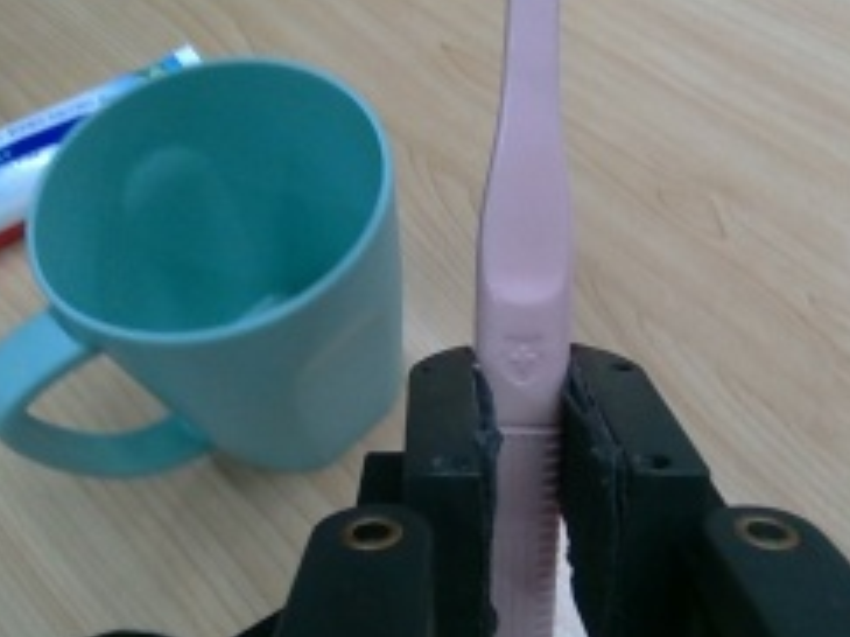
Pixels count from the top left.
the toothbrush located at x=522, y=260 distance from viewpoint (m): 0.096
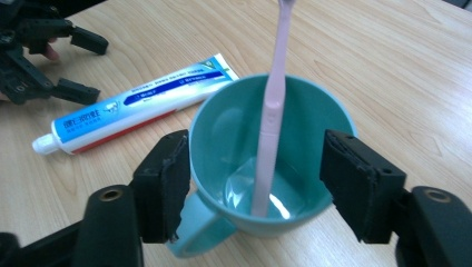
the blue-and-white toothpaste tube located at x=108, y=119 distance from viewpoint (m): 0.231
